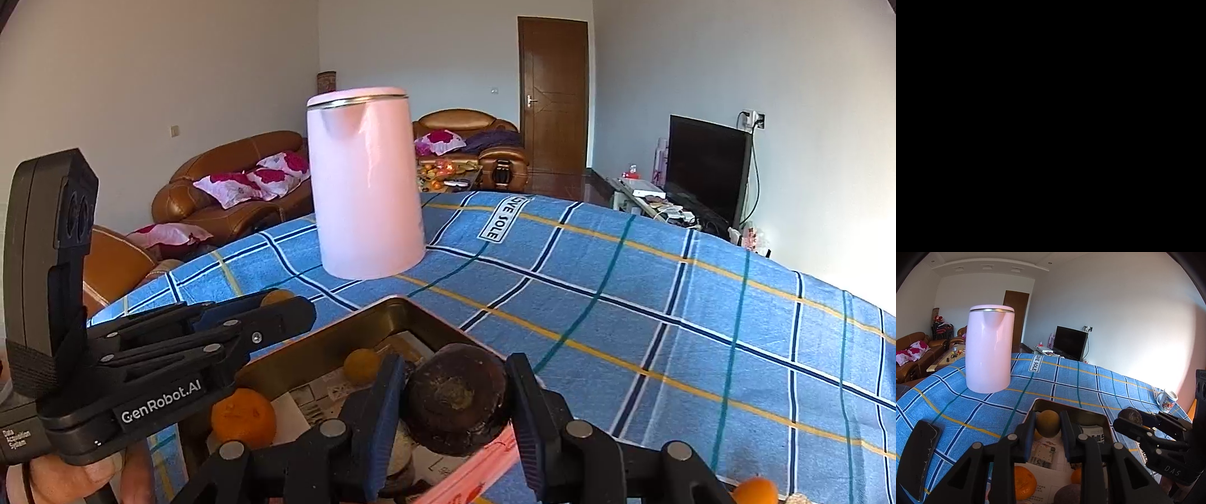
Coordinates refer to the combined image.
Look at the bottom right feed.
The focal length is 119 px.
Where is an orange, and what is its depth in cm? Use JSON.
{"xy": [1024, 482], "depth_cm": 9.4}
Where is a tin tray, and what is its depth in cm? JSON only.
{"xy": [1070, 407], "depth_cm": 22.2}
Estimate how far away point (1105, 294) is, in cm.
119.3
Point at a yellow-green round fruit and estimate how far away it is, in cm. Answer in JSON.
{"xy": [1047, 423], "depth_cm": 10.4}
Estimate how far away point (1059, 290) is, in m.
2.086
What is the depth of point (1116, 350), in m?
1.282
